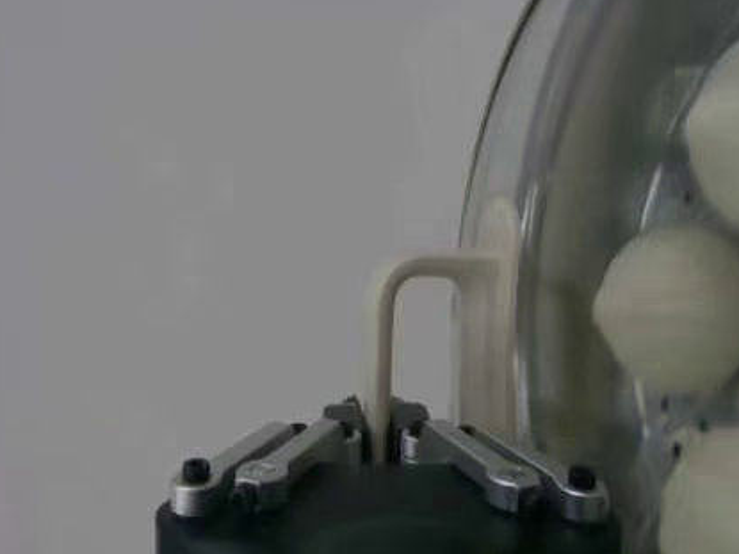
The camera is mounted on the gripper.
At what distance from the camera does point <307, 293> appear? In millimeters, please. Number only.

493

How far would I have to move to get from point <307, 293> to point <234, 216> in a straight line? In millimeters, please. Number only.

89

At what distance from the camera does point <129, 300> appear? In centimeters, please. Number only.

48.8

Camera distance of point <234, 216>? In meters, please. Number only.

0.491

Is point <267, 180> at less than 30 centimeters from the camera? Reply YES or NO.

NO

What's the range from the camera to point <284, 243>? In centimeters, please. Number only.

49.2

